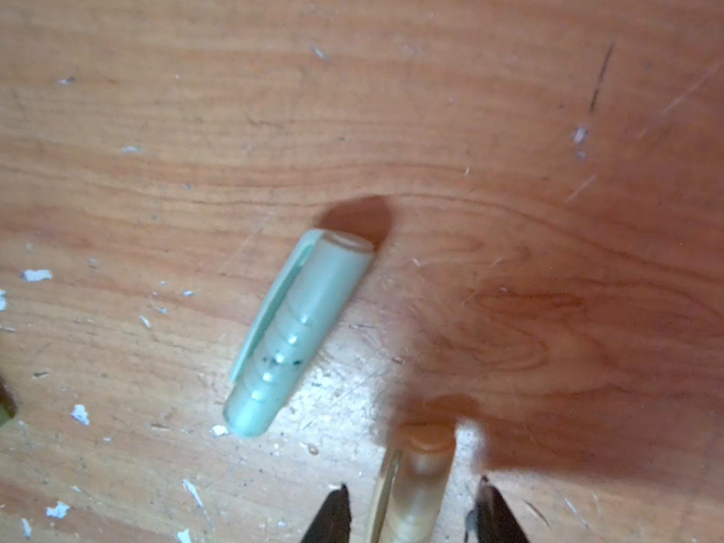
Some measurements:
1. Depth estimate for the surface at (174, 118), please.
0.105 meters.
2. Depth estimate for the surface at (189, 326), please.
0.120 meters.
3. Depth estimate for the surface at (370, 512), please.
0.116 meters.
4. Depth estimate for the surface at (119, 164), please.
0.114 meters.
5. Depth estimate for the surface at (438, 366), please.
0.099 meters.
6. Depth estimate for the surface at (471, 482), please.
0.104 meters.
